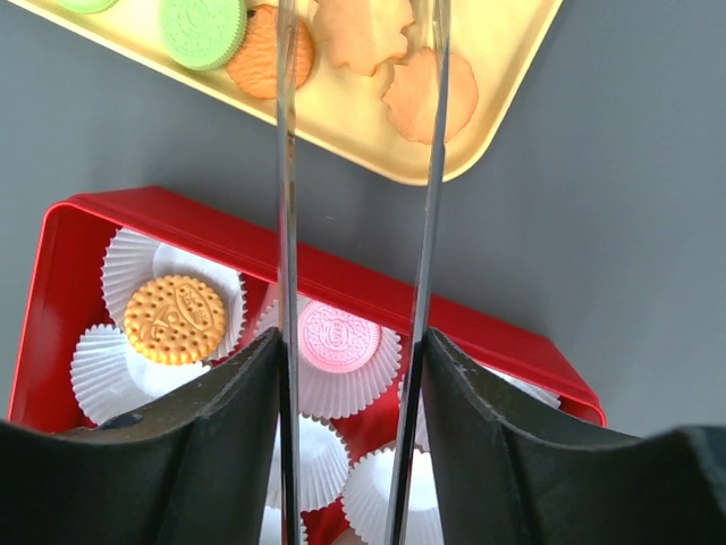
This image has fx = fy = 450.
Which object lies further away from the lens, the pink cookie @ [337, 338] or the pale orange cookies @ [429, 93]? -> The pink cookie.
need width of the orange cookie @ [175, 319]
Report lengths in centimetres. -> About 4.8 cm.
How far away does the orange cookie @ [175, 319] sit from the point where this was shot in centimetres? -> About 22.0 cm.
